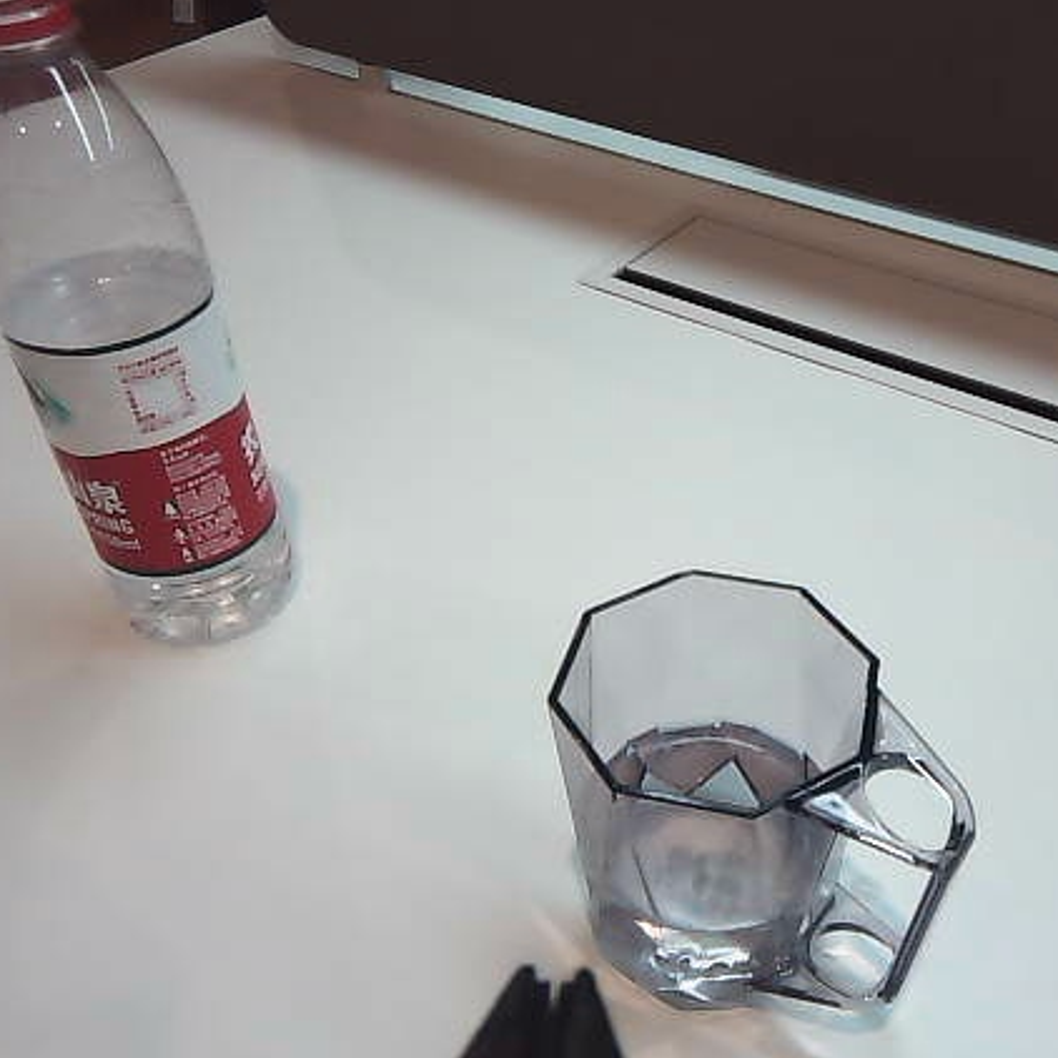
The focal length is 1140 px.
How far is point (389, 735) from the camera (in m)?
0.39
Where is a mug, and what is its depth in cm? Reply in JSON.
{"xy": [728, 780], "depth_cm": 32.4}
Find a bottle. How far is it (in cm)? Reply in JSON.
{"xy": [114, 329], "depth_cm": 33.5}
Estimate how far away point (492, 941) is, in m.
0.33
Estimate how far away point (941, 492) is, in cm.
49.3
